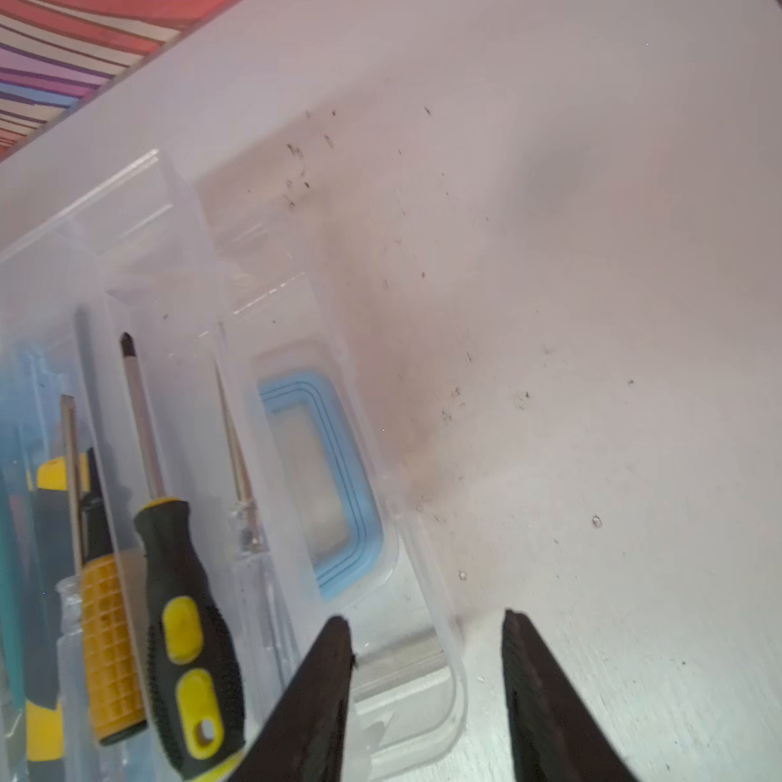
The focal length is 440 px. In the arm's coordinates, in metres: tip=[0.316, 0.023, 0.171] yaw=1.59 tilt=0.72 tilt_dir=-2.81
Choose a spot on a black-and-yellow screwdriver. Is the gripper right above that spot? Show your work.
Black-and-yellow screwdriver: pixel (194, 672)
Going straight down, the gripper lands at: (489, 548)
Gap right in the picture ≈ -0.080 m
Gap up in the picture ≈ -0.022 m
Picture right, in the arm's axes = (cos(yaw), sin(yaw)) = (cos(1.59), sin(1.59)) = (-0.019, 1.000)
Picture up, in the arm's axes = (-sin(yaw), cos(yaw)) = (-1.000, -0.019)
Move = gap right * picture right + gap up * picture up = -0.080 * (-0.019, 1.000) + (-0.022) * (-1.000, -0.019) = (0.024, -0.080) m
New position = tip + move = (0.316, 0.023) + (0.024, -0.080) = (0.340, -0.057) m
Length of the move = sqrt(0.024^2 + (-0.080)^2) = 0.084 m
Lined up (within 0.02 m)? 0.084 >= 0.02, so no
